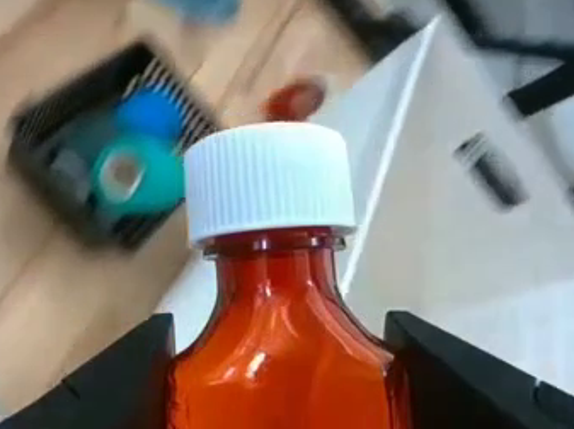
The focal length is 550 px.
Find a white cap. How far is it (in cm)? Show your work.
Pixel: (266, 169)
Endpoints: (186, 186), (347, 173)
Apparent size = √((347 - 186)² + (186 - 173)²) = 162 px
Physical size ≈ 2.8 cm
Distance from the camera = focal length · physical size / apparent size = 550 · 2.8 / 162 = 9.5 cm
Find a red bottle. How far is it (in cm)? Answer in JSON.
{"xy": [288, 383], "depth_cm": 8.2}
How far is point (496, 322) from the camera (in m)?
0.521
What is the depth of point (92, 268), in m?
0.398
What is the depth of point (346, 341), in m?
0.087
